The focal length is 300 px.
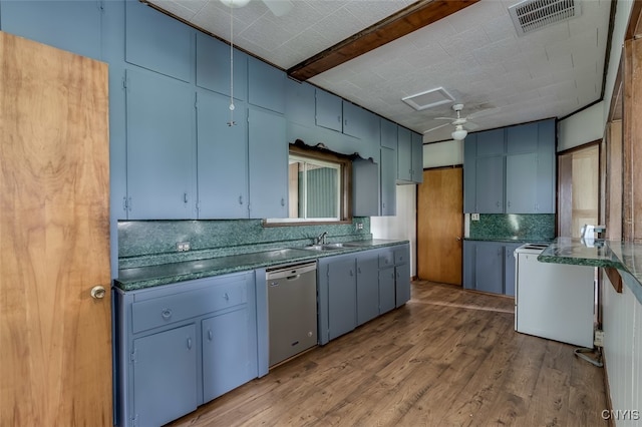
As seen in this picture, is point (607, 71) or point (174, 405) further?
point (607, 71)

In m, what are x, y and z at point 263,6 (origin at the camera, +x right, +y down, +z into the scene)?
(-0.42, -1.50, 2.16)

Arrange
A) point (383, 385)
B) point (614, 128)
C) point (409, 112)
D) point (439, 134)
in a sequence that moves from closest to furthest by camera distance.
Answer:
1. point (383, 385)
2. point (614, 128)
3. point (409, 112)
4. point (439, 134)

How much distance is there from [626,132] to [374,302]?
2.77 metres

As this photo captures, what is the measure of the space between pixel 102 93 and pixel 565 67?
4.05m

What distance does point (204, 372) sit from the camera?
6.78ft

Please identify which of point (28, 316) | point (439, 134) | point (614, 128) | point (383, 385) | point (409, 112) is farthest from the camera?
point (439, 134)

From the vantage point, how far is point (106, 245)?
5.98 feet

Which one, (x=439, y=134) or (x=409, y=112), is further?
(x=439, y=134)

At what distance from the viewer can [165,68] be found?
7.21 ft

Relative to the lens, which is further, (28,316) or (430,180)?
(430,180)

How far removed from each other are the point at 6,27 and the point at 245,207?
69.2 inches

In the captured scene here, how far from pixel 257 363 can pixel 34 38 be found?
2530mm

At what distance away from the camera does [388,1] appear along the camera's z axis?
6.90 feet

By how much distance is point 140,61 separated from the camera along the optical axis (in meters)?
2.08

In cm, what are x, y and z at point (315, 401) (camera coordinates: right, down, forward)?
(-4, 136, 216)

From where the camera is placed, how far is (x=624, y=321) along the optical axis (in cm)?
138

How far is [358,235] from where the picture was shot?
4.56 meters

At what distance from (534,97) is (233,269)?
4151mm

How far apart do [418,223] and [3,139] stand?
5.84m

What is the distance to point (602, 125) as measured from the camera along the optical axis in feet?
12.4

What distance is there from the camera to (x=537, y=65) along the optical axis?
2.99 m

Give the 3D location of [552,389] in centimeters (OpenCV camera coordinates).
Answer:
(177, 135, 229)
